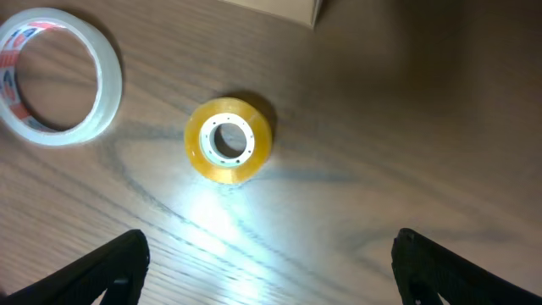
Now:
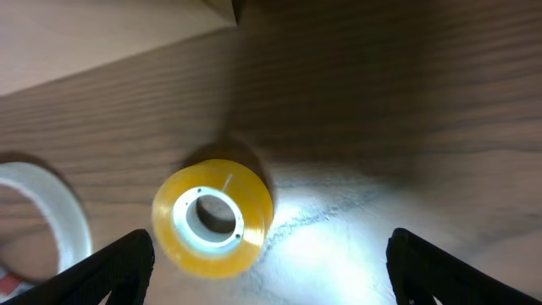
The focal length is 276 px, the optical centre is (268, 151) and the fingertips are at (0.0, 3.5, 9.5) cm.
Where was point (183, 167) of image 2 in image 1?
[223, 96]
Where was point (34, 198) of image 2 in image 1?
[95, 59]
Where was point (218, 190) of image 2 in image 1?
[245, 123]
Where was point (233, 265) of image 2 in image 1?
[226, 177]
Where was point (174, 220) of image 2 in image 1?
[201, 130]
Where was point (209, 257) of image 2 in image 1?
[213, 164]
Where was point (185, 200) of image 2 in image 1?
[215, 120]
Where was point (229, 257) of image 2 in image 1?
[227, 171]
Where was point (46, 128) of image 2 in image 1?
[128, 12]
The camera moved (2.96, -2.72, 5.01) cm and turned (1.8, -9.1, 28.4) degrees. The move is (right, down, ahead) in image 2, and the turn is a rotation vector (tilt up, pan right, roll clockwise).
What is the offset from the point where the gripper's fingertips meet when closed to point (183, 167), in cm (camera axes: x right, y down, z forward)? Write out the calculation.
Match in image 1: (223, 96)
Lens distortion: small
Corrected for the turn = (223, 96) rotated by (-1.8, 9.1, -28.4) degrees = (248, 122)
Shift in x = 248 - 183 = 65 px
Pixels from centre = 248 - 268 = -20 px
Depth = (focal length * move right - pixels from centre * move ahead) / shift = (276 * 2.96 - (-20) * 5.01) / 65 = (816.96 - (-100.2)) / 65 = 917.16 / 65 = 14.1 cm
Right of the camera = (x - centre x) * depth / focal length = (183 - 268) * 14.1 / 276 = -4.3 cm
Down from the camera = (y - centre y) * depth / focal length = (167 - 151) * 14.1 / 276 = 0.8 cm
From the fingertips = (right, down, depth) - fingertips = (-4.3, 0.8, 14.1) - (0.0, 3.5, 9.5) = (-4.3, -2.7, 4.6) cm
Between the fingers? no
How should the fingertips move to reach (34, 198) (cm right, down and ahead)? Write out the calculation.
Match in image 1: (95, 59)
Lens distortion: small
Corrected for the turn = (95, 59) rotated by (-1.8, 9.1, -28.4) degrees = (132, 150)
Shift in x = 132 - 34 = 98 px
Pixels from centre = 132 - 268 = -136 px
Depth = (focal length * move right - pixels from centre * move ahead) / shift = (276 * 2.96 - (-136) * 5.01) / 98 = (816.96 - (-681.36)) / 98 = 1498.32 / 98 = 15.3 cm
Right of the camera ~ -13.2 cm
Down from the camera ~ 2.7 cm
From the fingertips = (right, down, depth) - fingertips = (-13.2, 2.7, 15.3) - (0.0, 3.5, 9.5) = (-13.2, -0.8, 5.8) cm
Between the fingers? no
